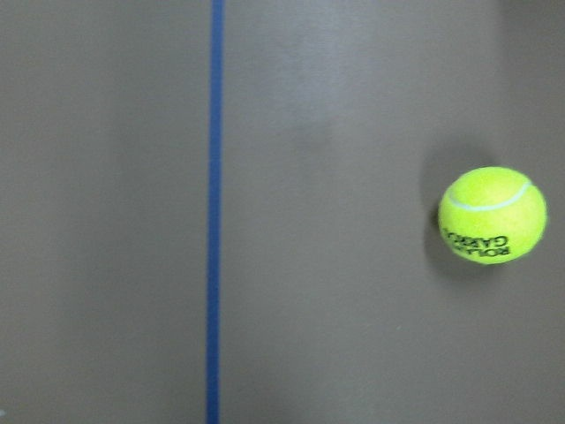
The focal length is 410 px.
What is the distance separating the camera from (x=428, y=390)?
0.314 meters

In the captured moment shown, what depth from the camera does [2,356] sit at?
0.307 metres

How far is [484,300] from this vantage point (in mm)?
320

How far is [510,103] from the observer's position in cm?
33.0

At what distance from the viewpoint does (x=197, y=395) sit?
30.9 centimetres

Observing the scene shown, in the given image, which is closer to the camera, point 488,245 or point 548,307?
point 488,245

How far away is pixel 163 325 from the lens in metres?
0.312

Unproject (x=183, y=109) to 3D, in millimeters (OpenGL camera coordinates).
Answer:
(-79, 80, -323)

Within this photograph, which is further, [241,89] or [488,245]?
[241,89]

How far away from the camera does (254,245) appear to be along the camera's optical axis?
12.50 inches

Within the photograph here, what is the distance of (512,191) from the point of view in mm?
262

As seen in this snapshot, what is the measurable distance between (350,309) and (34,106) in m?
0.295

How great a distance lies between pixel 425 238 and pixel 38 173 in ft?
1.007

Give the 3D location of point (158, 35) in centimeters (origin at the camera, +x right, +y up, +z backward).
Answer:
(-10.0, 14.0, -32.7)

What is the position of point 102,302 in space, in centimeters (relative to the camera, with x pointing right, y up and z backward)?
(-13.8, -7.0, -31.2)

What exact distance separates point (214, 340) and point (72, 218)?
0.473 ft

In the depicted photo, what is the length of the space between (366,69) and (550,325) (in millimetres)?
251

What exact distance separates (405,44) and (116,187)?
25.9cm

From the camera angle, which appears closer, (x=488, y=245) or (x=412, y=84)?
(x=488, y=245)

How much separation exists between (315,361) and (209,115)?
0.687 feet

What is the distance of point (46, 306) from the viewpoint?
310mm
